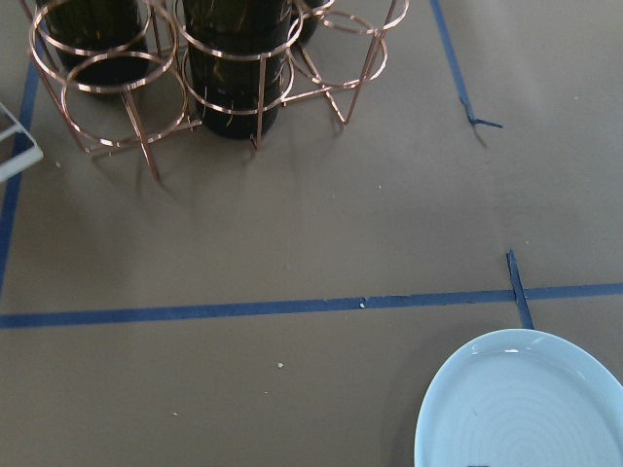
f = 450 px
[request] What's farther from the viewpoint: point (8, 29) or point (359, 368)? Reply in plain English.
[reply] Point (8, 29).
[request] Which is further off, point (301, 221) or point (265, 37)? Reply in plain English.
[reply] Point (301, 221) is further.
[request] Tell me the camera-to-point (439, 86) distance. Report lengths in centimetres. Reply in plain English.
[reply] Depth: 46.0 centimetres.
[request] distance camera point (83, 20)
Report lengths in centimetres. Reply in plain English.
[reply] It's roughly 32.9 centimetres from the lens.
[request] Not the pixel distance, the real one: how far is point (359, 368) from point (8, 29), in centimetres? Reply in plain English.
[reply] ~42.4 centimetres
